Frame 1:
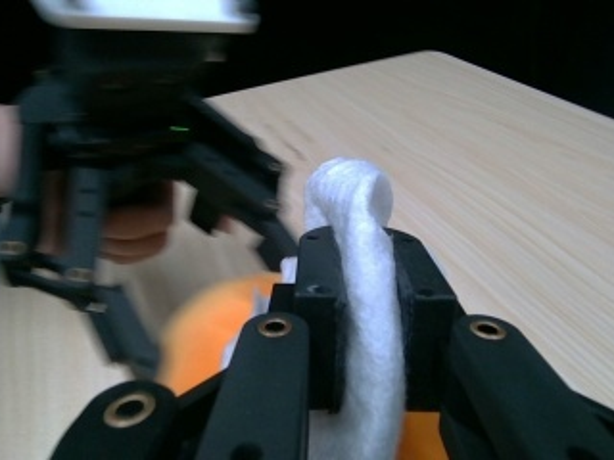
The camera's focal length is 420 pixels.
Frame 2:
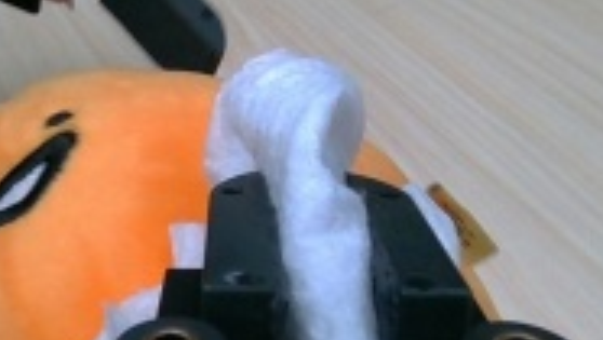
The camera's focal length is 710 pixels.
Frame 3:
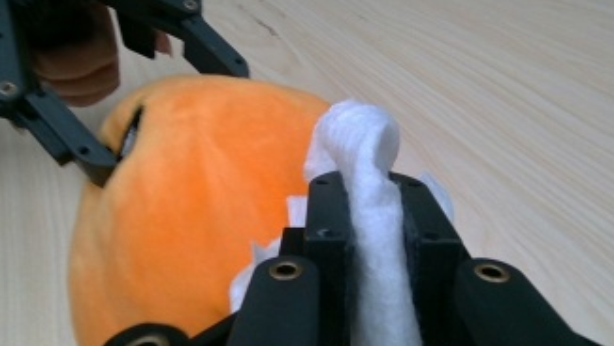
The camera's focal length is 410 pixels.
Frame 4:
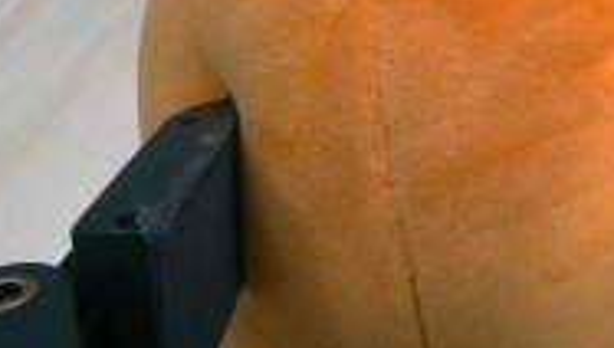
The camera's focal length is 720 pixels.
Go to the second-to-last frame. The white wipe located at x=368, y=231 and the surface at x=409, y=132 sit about 19.2 centimetres from each other.
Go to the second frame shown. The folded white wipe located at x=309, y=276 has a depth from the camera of 8.6 centimetres.
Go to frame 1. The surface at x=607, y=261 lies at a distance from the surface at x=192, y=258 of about 29.6 centimetres.
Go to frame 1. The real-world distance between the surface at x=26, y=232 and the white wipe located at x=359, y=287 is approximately 11.8 centimetres.
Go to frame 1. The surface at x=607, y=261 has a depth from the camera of 28.7 centimetres.
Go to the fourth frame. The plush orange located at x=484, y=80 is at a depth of 7.2 centimetres.
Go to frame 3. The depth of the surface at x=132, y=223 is 12.9 centimetres.
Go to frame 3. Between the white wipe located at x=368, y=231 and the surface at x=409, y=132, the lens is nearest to the white wipe located at x=368, y=231.
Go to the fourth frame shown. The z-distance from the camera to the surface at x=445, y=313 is 7.7 centimetres.
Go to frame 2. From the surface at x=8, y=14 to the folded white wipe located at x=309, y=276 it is 32.6 centimetres.
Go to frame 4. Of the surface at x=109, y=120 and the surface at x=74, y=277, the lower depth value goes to the surface at x=74, y=277.
